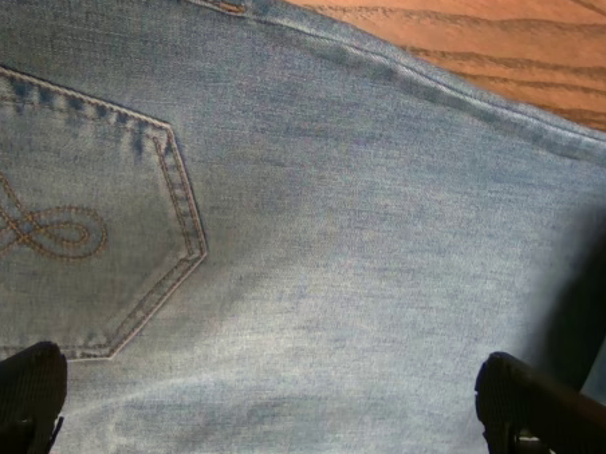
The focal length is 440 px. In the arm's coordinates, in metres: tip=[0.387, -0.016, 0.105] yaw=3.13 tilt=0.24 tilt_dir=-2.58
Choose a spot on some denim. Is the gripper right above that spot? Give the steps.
Denim: at (176, 184)
Spot straight below the gripper: (223, 210)
Gap right in the picture: about -0.021 m
Gap up in the picture: about 0.014 m
Picture right, in the arm's axes = (cos(yaw), sin(yaw)) = (cos(3.13), sin(3.13)) = (-1.000, 0.012)
Picture up, in the arm's axes = (-sin(yaw), cos(yaw)) = (-0.012, -1.000)
Move = gap right * picture right + gap up * picture up = -0.021 * (-1.000, 0.012) + 0.014 * (-0.012, -1.000) = (0.021, -0.014) m
Target = tip + move = (0.387, -0.016) + (0.021, -0.014) = (0.408, -0.030) m
Length of the move = sqrt(0.021^2 + (-0.014)^2) = 0.025 m
Lined up (within 0.02 m)? 0.025 >= 0.02, so no
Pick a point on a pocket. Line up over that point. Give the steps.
Pocket: at (24, 239)
Spot straight below the gripper: (223, 210)
Gap right in the picture: about -0.087 m
Gap up in the picture: about -0.008 m
Picture right, in the arm's axes = (cos(yaw), sin(yaw)) = (cos(3.13), sin(3.13)) = (-1.000, 0.012)
Picture up, in the arm's axes = (-sin(yaw), cos(yaw)) = (-0.012, -1.000)
Move = gap right * picture right + gap up * picture up = -0.087 * (-1.000, 0.012) + (-0.008) * (-0.012, -1.000) = (0.087, 0.007) m
Target = tip + move = (0.387, -0.016) + (0.087, 0.007) = (0.474, -0.009) m
Length of the move = sqrt(0.087^2 + 0.007^2) = 0.087 m
Lined up before moving (within 0.02 m)? 0.087 >= 0.02, so no
